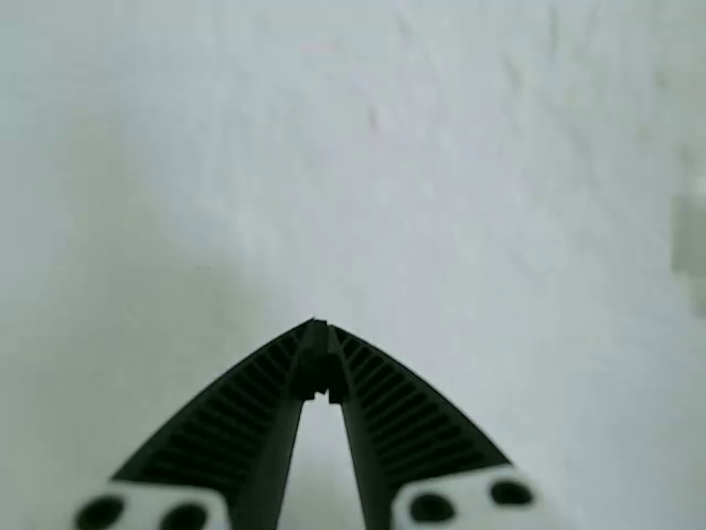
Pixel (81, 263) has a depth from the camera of 213mm.
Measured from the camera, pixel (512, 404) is 178mm away.
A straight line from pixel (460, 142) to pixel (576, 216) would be 51mm long.
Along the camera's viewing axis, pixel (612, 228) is 179mm out.
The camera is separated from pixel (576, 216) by 182mm.
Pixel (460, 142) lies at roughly 193mm from the camera.
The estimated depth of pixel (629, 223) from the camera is 179mm.
